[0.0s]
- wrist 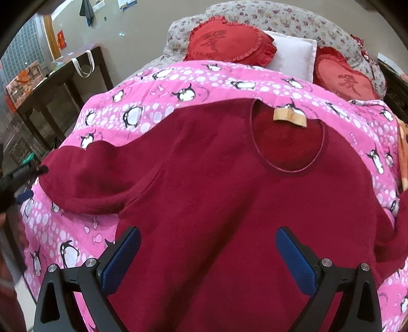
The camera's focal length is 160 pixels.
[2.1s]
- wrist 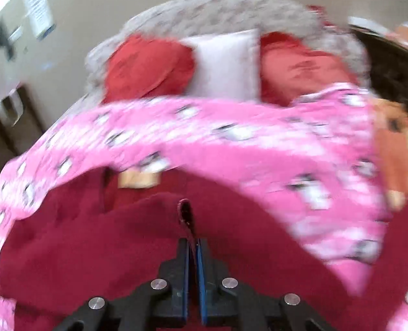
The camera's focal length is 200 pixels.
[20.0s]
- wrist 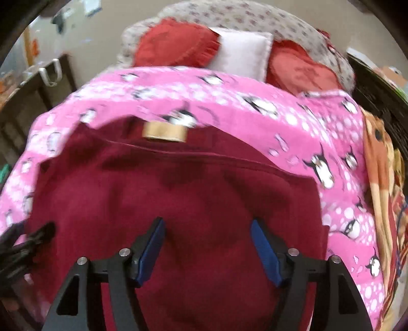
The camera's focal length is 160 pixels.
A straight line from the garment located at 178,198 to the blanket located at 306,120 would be 206 mm long.
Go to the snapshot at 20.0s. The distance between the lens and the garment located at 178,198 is 134 mm.
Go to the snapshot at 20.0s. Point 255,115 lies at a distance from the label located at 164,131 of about 111 mm.
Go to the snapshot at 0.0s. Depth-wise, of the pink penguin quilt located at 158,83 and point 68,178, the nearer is point 68,178.
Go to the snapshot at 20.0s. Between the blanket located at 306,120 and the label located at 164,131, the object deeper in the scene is the blanket.
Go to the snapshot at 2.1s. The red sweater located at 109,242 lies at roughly 173 mm from the camera.
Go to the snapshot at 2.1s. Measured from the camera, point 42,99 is 1221 mm away.
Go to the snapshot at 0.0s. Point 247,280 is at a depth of 121 mm.
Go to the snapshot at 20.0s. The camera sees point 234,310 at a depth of 91 mm.
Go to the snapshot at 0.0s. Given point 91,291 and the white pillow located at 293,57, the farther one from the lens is the white pillow located at 293,57.
